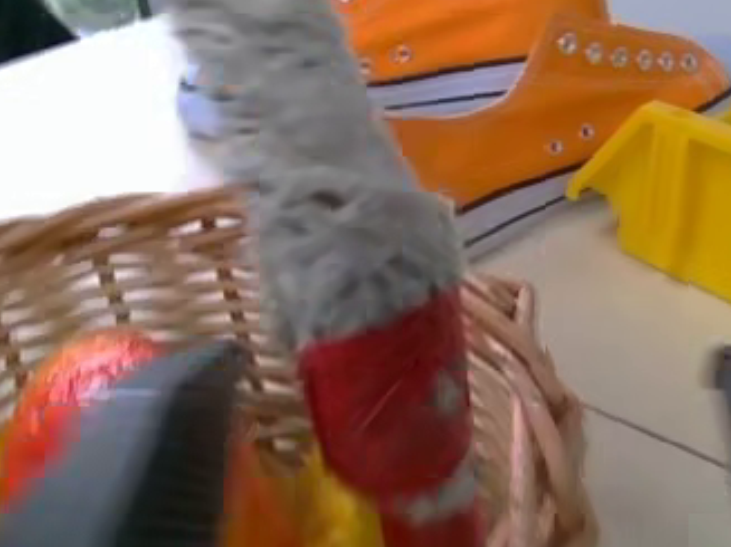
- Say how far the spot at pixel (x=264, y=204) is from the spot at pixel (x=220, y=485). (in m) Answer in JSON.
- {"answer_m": 0.029}
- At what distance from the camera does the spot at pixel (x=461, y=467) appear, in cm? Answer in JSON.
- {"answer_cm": 8.6}
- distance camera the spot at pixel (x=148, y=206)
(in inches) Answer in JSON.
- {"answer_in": 9.6}
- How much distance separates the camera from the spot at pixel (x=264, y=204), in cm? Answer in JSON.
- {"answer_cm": 8.0}
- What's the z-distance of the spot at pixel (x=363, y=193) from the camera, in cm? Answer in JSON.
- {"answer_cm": 7.8}
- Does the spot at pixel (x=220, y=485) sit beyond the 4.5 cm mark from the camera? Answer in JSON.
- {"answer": true}
